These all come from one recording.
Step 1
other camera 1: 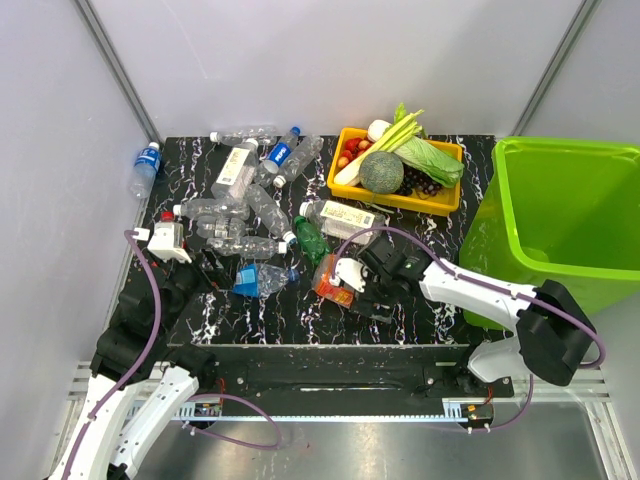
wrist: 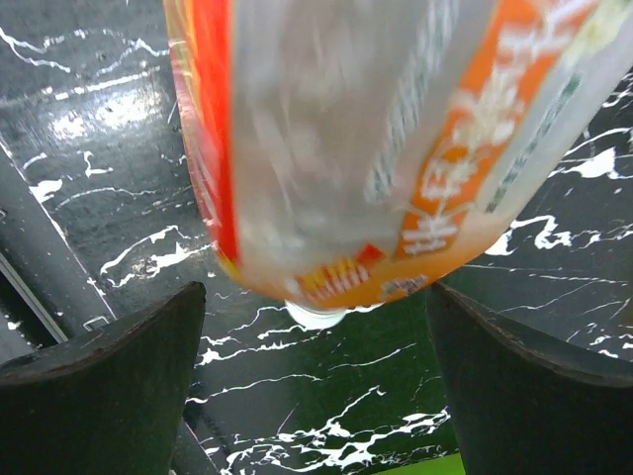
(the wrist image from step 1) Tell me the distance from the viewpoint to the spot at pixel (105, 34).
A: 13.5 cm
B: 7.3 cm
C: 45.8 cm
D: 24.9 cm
A

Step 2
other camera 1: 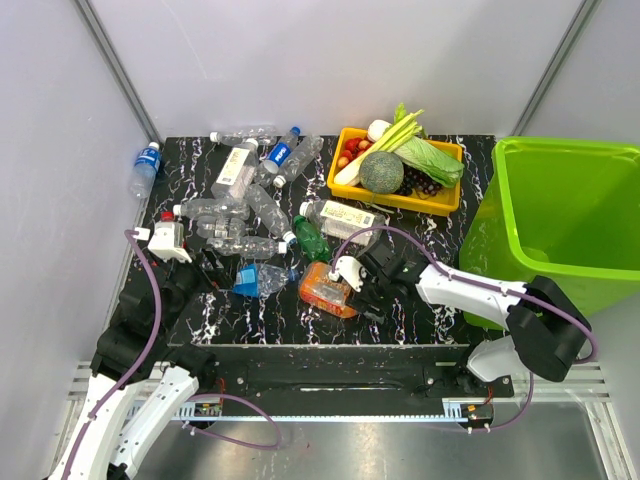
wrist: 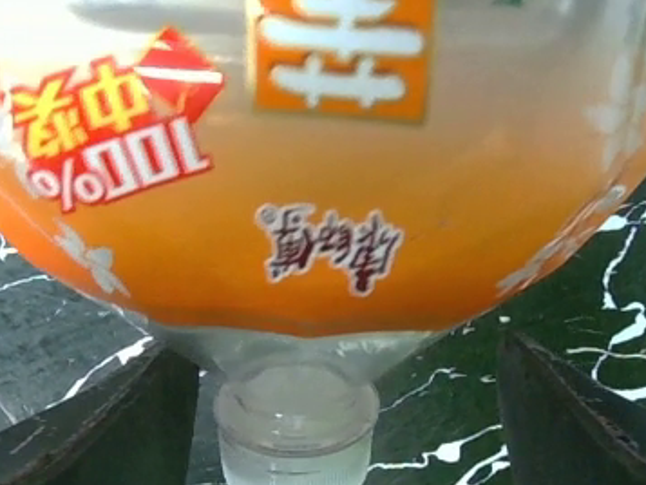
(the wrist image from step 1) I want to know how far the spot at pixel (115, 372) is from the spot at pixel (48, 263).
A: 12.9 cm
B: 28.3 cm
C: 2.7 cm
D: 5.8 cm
A

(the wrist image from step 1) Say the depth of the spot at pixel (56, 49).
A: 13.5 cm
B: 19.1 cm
A

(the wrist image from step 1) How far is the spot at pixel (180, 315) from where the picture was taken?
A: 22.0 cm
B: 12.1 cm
B

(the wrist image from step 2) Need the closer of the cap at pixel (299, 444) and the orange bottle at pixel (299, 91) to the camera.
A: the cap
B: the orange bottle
B

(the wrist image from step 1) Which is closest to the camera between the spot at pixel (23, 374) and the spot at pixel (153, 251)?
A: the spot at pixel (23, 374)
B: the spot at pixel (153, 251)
A

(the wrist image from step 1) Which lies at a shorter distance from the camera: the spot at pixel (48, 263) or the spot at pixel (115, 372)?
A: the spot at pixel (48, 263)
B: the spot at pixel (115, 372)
B

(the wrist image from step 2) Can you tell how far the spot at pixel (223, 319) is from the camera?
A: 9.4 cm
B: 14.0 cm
A

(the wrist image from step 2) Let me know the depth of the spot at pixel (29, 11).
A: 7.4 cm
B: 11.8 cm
A

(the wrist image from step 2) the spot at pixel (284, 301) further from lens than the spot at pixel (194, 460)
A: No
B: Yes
A

